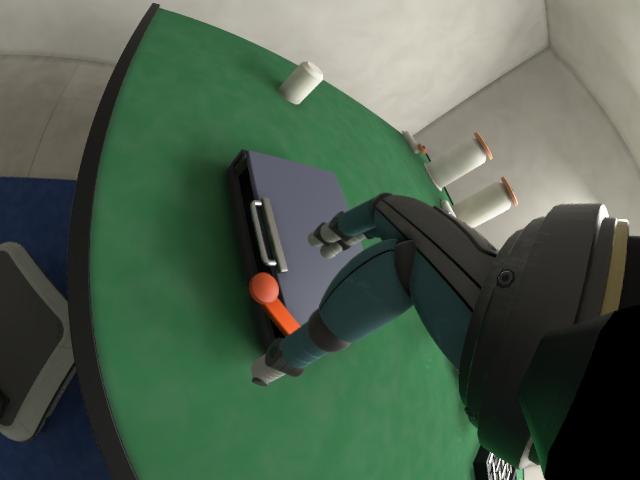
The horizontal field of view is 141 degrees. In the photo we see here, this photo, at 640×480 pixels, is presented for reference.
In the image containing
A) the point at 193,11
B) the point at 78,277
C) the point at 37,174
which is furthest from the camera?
the point at 193,11

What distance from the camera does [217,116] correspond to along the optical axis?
381 millimetres

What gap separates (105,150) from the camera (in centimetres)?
22.4

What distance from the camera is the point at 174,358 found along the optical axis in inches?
7.99

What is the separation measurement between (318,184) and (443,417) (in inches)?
22.70

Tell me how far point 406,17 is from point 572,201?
86.04 inches

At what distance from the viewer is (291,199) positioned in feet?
1.08

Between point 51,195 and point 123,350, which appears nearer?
point 123,350

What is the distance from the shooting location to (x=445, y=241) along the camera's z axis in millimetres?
67

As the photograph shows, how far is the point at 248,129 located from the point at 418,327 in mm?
534

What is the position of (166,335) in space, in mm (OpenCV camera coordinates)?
(-147, 92, 208)

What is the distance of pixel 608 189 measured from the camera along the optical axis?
51.57 inches

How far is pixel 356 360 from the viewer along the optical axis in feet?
1.19

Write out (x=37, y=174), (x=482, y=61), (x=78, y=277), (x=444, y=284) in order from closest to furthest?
(x=444, y=284) < (x=78, y=277) < (x=37, y=174) < (x=482, y=61)

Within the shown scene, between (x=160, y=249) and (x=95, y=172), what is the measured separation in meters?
0.12

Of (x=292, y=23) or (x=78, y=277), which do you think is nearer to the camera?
(x=78, y=277)

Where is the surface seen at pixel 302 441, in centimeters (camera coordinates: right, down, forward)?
(-2.1, 24.0, 24.4)

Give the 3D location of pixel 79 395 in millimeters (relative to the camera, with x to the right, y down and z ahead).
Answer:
(-777, 502, 468)

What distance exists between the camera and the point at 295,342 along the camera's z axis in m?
0.10

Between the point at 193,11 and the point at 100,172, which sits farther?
the point at 193,11

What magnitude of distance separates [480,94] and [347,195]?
9.382ft

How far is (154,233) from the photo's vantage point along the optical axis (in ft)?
0.79

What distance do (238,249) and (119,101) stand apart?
0.932ft
